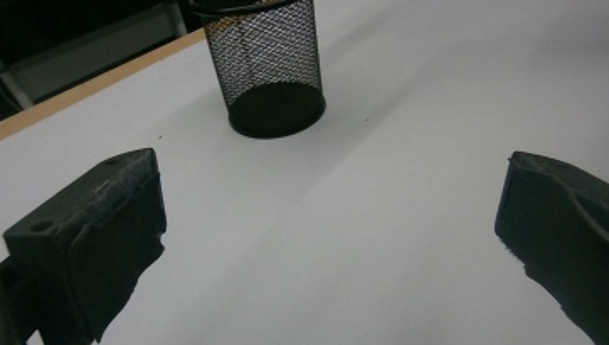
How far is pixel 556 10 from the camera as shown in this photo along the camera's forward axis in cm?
41.7

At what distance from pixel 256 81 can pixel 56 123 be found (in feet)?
0.75

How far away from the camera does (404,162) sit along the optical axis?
245 mm

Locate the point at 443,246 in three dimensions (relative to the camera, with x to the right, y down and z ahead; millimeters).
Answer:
(72, 39, 189)

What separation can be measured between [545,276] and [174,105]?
336 millimetres

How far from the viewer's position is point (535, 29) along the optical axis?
383 millimetres

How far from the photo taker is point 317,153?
0.26 m

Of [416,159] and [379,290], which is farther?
[416,159]

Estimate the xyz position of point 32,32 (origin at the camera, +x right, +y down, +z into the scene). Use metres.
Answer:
(-1.061, -0.545, 1.426)

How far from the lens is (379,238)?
198 millimetres

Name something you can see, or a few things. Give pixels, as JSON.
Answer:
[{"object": "black mesh cup", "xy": [268, 61]}]

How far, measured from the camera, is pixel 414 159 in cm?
24.6

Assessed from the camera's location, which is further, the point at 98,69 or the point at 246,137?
the point at 98,69

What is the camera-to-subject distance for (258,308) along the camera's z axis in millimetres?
174

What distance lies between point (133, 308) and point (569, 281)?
0.606 feet

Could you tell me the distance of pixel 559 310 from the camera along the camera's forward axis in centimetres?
15.6

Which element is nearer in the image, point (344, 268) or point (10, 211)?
point (344, 268)

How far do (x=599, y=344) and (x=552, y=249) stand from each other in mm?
18
